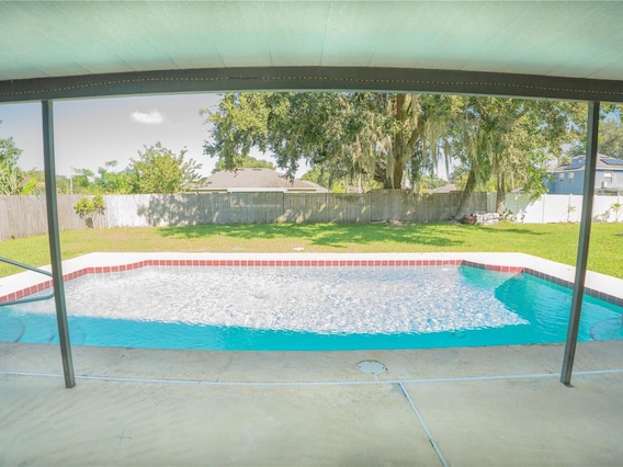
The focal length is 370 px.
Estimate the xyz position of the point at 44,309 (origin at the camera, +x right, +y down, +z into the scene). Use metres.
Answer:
(-3.51, 1.00, 4.75)

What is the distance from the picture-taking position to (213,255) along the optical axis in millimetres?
6772

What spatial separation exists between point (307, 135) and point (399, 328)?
6703 millimetres

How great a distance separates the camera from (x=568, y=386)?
7.00 feet

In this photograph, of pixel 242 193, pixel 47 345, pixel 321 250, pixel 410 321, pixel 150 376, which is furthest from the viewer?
pixel 242 193

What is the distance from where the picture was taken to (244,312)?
4.70 meters

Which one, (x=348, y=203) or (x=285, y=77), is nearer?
(x=285, y=77)

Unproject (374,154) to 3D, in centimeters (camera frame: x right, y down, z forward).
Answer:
(185, -233, 1081)

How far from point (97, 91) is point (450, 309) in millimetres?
4583

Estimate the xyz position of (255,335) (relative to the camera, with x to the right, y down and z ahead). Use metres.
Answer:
(-0.65, 1.18, 4.22)

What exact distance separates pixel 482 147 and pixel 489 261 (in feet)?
18.7

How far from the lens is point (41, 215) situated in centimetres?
964

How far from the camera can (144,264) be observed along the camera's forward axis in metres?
6.52

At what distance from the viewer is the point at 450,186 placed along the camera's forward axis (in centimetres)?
3636

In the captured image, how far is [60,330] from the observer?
78.2 inches

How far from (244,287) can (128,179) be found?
17.8 m

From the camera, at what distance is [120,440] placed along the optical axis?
1.62 meters

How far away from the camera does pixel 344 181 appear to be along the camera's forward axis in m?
12.5

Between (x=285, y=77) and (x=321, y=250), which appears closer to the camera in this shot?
(x=285, y=77)

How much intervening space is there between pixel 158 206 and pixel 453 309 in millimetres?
10369

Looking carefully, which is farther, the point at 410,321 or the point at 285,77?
the point at 410,321

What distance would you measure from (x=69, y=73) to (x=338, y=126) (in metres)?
7.96

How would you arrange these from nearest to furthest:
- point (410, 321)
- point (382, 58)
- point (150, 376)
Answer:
point (382, 58)
point (150, 376)
point (410, 321)
